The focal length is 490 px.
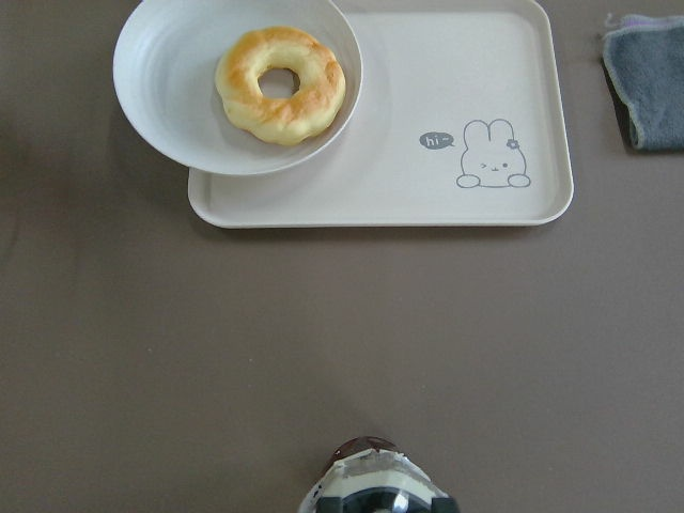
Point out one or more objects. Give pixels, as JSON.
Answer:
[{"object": "bottle", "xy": [375, 487]}]

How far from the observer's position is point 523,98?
16.73 inches

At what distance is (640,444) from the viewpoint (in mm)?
346

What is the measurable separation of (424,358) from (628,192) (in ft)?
0.71

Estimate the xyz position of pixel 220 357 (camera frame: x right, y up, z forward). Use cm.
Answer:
(-9.2, -7.7, 37.0)

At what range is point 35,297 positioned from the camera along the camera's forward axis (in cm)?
38.6

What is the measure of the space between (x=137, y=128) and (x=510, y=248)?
30.2 centimetres

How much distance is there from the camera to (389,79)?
433 mm

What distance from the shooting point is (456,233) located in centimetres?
39.4

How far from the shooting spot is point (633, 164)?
0.41m

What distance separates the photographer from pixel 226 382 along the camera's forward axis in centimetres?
36.5

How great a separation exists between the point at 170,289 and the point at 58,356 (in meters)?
0.10

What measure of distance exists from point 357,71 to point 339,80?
0.065ft

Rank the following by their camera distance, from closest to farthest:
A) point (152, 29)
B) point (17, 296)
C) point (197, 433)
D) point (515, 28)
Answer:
point (197, 433)
point (17, 296)
point (152, 29)
point (515, 28)

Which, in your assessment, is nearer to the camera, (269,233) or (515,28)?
(269,233)

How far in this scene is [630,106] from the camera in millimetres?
410

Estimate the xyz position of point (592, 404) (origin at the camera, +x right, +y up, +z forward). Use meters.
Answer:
(0.179, -0.108, 0.354)

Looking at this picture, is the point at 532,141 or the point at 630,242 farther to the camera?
the point at 532,141
